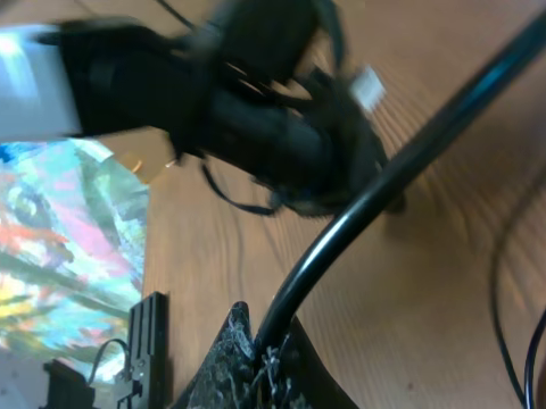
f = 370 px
| the spot at (x=64, y=302) camera distance | 1.10 m |
| the spot at (x=499, y=142) camera distance | 0.37 m |
| the spot at (x=81, y=341) camera distance | 1.24 m |
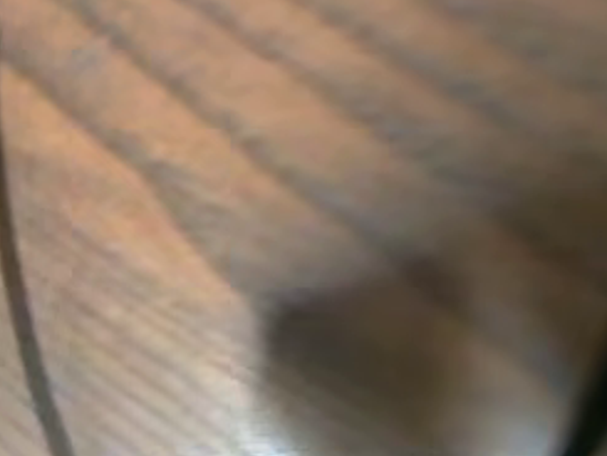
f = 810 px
| the spot at (x=283, y=370) camera distance | 0.13 m |
| the spot at (x=248, y=407) camera distance | 0.13 m |
| the spot at (x=107, y=392) camera distance | 0.14 m |
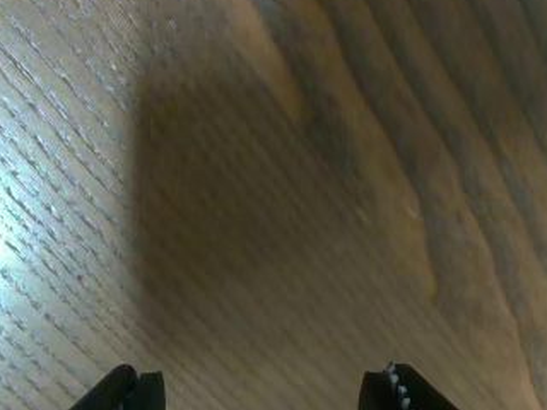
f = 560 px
| the spot at (x=388, y=38) camera distance | 0.13 m |
| the spot at (x=397, y=272) camera distance | 0.15 m |
| the spot at (x=436, y=221) camera distance | 0.14 m |
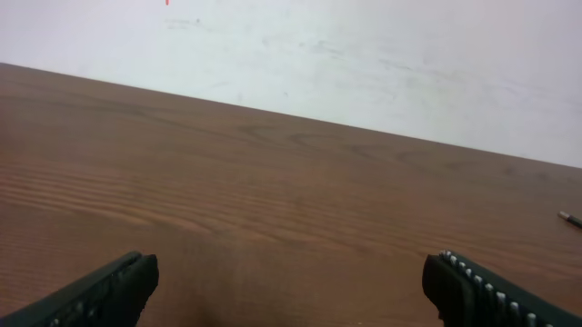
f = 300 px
| the spot at (x=2, y=207) camera distance | 0.29 m |
| the spot at (x=240, y=38) camera distance | 0.53 m |
| the spot at (x=217, y=32) camera distance | 0.53 m |
